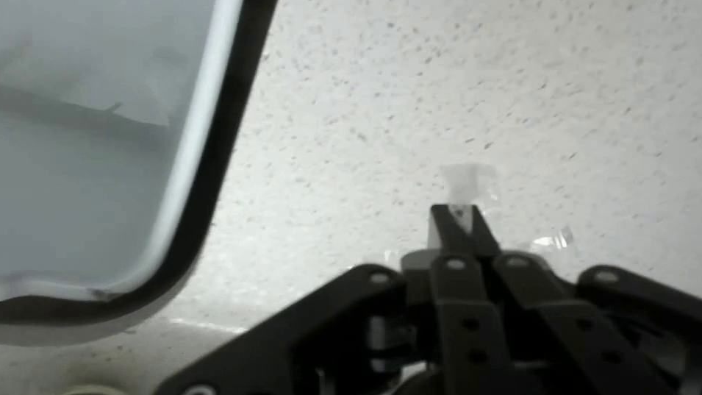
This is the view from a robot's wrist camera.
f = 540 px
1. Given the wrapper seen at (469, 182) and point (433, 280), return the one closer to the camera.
Point (433, 280).
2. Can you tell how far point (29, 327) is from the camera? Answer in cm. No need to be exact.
35 cm.
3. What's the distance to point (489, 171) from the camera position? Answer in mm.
334 mm.
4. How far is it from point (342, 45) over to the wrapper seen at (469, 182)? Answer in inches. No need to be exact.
5 in.
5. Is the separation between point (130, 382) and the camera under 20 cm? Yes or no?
No.
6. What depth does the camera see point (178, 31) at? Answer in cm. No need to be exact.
29 cm.
